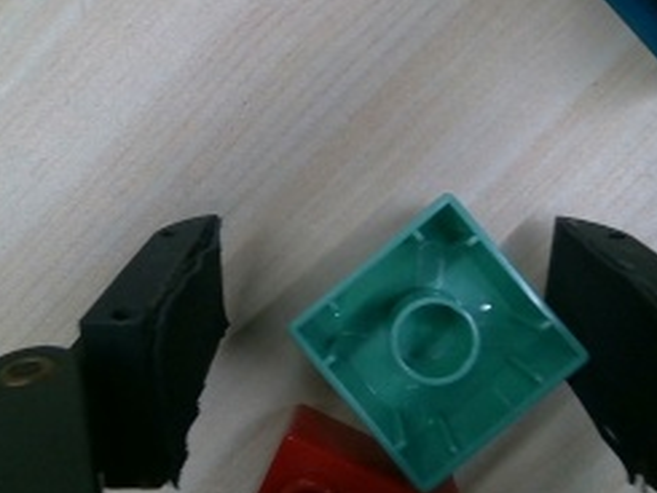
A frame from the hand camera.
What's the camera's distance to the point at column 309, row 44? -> 11.1 cm
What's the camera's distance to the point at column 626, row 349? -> 7.3 cm
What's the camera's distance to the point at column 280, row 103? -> 11.1 cm
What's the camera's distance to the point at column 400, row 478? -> 9.3 cm
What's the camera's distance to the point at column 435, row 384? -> 8.8 cm
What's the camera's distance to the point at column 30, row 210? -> 11.4 cm
